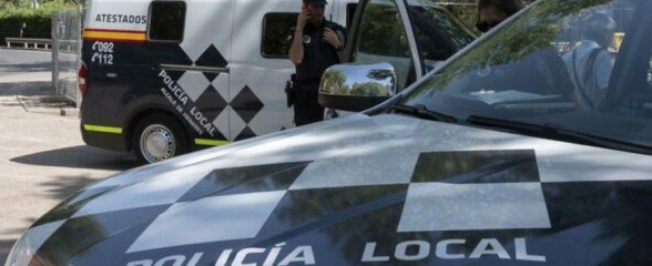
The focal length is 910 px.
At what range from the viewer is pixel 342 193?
205 cm

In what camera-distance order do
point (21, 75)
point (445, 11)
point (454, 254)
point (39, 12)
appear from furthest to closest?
point (39, 12)
point (21, 75)
point (445, 11)
point (454, 254)

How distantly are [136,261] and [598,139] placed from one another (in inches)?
49.1

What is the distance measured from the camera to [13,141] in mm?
12220

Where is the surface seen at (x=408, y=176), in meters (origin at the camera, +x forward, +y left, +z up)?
(2.13, -0.19, -0.10)

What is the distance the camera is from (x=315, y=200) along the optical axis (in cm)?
203

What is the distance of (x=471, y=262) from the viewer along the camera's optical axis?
1.58 meters

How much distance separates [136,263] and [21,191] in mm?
7175

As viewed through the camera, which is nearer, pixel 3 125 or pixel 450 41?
pixel 450 41

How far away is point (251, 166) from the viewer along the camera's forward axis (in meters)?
2.42

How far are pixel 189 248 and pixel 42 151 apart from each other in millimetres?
9981

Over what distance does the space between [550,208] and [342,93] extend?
1729 mm

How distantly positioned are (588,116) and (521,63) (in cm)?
50

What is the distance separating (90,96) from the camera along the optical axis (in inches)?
389

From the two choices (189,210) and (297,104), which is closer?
(189,210)

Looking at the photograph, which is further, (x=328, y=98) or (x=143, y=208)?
(x=328, y=98)

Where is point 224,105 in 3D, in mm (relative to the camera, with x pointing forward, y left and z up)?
(9401, 1049, 281)

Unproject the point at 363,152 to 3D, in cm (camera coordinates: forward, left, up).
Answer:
(243, -10, -5)

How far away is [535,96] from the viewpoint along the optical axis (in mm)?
2912

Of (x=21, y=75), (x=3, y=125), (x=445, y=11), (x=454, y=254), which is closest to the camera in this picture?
(x=454, y=254)

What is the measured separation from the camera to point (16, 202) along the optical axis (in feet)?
26.2

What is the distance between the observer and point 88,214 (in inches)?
86.6

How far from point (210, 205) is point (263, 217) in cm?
19
